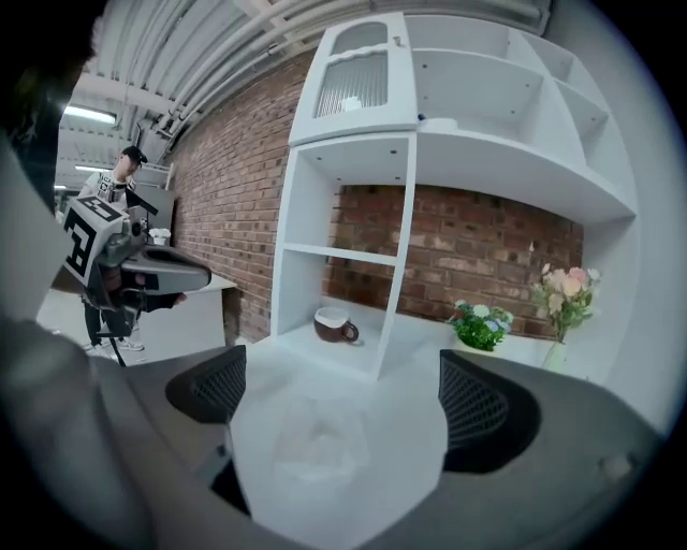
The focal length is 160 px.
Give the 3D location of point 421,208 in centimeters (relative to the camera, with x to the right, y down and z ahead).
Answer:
(28.4, -22.2, 51.7)

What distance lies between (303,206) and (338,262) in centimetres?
29.4

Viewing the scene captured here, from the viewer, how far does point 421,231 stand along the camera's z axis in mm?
525

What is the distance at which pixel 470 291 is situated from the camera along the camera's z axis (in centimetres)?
47.6

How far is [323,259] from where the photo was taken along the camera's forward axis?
55.2cm

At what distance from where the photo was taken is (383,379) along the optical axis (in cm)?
30.2

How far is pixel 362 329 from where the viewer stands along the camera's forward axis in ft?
1.64

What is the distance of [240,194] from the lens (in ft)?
2.82

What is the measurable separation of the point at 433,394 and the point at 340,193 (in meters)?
0.70

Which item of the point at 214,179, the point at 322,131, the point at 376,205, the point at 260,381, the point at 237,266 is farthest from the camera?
the point at 214,179

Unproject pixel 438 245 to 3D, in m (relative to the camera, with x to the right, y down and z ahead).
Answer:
(0.337, -0.091, 0.507)

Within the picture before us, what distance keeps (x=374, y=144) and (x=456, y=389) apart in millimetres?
388

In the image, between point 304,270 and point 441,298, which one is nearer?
point 304,270

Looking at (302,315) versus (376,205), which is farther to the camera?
(376,205)

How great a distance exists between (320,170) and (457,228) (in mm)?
486

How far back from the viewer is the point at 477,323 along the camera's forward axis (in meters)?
0.32

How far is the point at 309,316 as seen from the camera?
0.53 m
